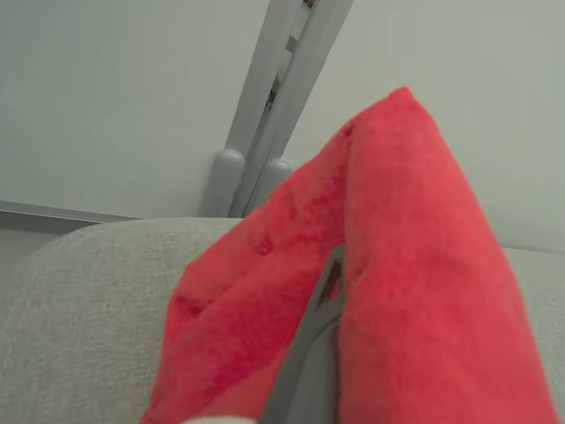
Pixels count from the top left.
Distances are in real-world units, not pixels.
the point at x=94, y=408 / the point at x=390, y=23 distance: 439 millimeters
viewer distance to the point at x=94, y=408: 149 millimeters
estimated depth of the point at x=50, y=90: 421 millimeters
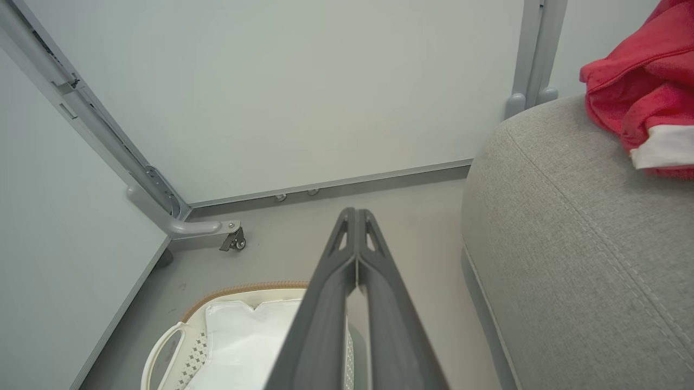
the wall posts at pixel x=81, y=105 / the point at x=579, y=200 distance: 907 millimeters
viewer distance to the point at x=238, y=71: 568 millimeters
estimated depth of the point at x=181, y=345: 429 millimeters
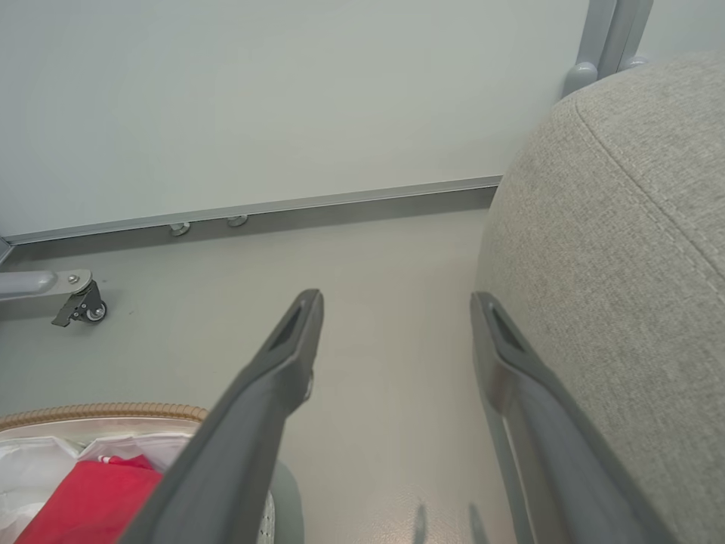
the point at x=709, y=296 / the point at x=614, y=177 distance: 74 millimeters
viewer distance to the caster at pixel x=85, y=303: 567 millimeters
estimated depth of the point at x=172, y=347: 545 millimeters
